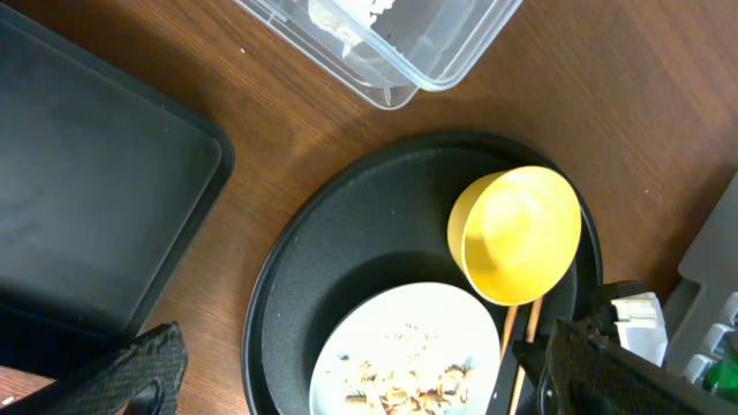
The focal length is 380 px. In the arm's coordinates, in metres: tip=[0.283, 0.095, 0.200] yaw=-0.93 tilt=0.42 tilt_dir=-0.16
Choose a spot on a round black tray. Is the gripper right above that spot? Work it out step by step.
Round black tray: pixel (360, 246)
Spot straight below the gripper: (286, 207)
Offset right in the image ≈ 0.061 m
Offset up in the image ≈ -0.035 m
Image right, in the arm's axes = (cos(yaw), sin(yaw)) = (cos(-0.93), sin(-0.93)) = (0.598, -0.802)
Image up, in the arm's axes = (-sin(yaw), cos(yaw)) = (0.802, 0.598)
Move = offset right · image right + offset up · image up = 0.061 · (0.598, -0.802) + (-0.035) · (0.802, 0.598) = (0.008, -0.070) m
Goal = tip + move = (0.283, 0.095) + (0.008, -0.070) = (0.291, 0.025) m
Length of the move = √(0.008² + (-0.070)²) = 0.070 m
Lined up (within 0.02 m)? 0.070 ≥ 0.02, so no
